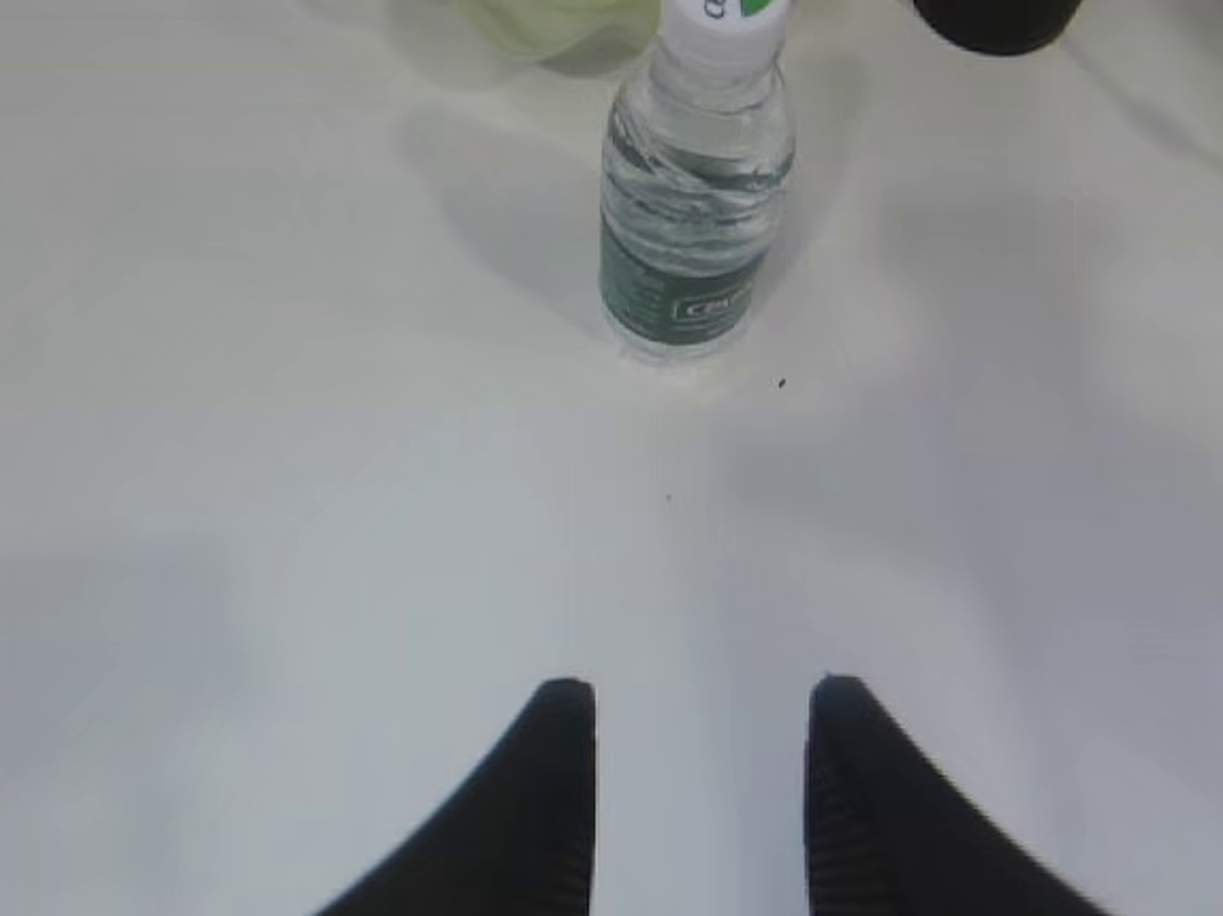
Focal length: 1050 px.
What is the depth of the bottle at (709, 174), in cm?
32.2
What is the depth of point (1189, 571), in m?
0.41
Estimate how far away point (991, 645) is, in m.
0.39
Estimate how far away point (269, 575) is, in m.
0.38
